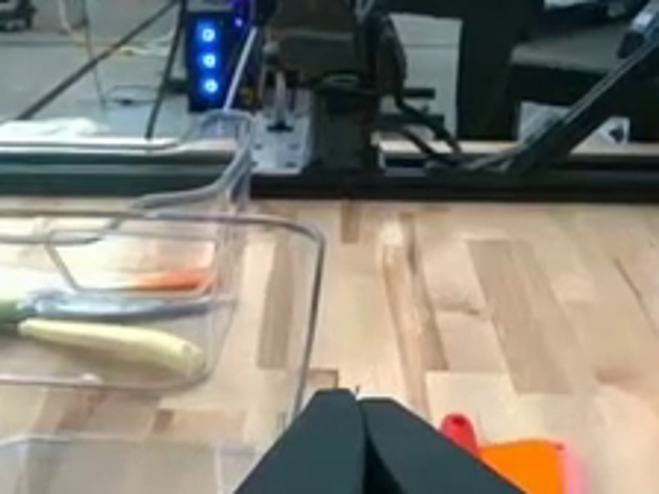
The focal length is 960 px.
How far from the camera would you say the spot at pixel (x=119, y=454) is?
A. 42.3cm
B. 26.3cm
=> A
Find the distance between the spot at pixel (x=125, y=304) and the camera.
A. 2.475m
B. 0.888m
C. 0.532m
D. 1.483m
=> C
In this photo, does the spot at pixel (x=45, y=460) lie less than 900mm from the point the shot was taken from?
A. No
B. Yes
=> B
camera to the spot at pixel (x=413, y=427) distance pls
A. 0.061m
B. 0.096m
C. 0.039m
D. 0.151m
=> B
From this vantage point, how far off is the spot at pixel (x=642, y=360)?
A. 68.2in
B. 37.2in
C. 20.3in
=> C
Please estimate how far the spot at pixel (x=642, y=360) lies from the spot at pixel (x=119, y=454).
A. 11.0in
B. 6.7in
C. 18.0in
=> A
